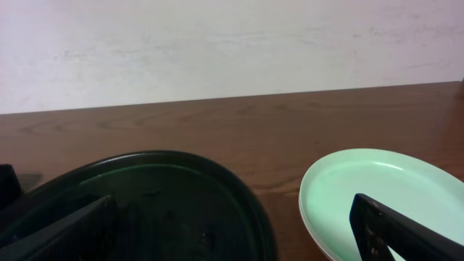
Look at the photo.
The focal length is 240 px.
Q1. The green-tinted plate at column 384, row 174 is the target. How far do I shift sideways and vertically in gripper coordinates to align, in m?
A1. Right 0.206 meters and down 0.113 meters

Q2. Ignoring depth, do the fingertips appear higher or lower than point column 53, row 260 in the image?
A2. Higher

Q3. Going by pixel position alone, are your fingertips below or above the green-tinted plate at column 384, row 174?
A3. Below

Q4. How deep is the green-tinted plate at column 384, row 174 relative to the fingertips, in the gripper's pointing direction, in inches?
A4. Around 7.5 inches

